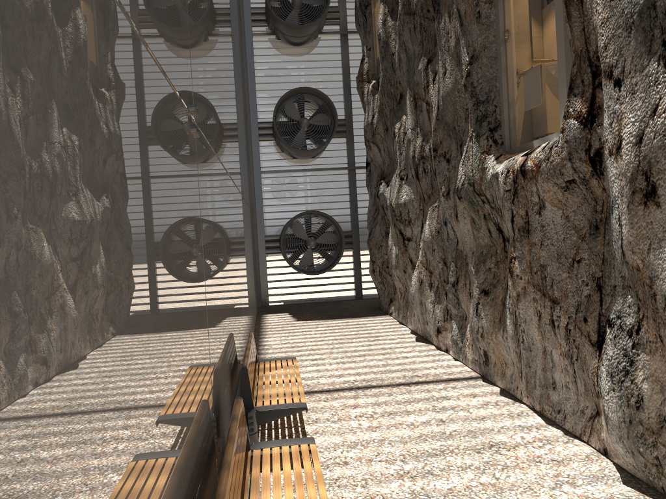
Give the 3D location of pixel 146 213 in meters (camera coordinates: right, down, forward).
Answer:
(-0.59, -0.11, 1.82)

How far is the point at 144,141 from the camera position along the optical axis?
1.85 metres

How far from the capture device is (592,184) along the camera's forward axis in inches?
178

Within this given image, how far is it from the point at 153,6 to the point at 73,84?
114cm

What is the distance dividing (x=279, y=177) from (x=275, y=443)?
12029 mm

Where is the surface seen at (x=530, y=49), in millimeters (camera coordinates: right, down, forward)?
(2127, -2162, 6214)

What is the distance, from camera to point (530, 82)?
19.5 ft

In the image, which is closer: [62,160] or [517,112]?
[62,160]

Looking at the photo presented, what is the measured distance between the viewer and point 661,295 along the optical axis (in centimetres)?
348

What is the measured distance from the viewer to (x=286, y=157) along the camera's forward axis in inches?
615

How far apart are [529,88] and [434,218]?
3038mm

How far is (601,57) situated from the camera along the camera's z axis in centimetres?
404

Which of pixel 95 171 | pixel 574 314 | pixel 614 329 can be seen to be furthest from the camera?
pixel 574 314

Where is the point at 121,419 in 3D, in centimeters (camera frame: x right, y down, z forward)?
(-51, 41, 138)

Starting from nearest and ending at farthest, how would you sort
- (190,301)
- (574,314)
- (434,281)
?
(190,301) → (574,314) → (434,281)

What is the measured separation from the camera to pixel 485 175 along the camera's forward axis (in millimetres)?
6210

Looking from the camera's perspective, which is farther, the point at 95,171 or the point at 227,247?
the point at 227,247

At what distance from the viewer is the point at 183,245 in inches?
100

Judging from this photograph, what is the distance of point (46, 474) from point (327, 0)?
1504 cm

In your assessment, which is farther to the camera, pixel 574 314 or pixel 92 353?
pixel 574 314

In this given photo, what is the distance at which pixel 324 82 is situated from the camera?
51.5ft

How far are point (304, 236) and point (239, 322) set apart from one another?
28.2 ft

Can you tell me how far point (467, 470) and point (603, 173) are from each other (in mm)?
2461
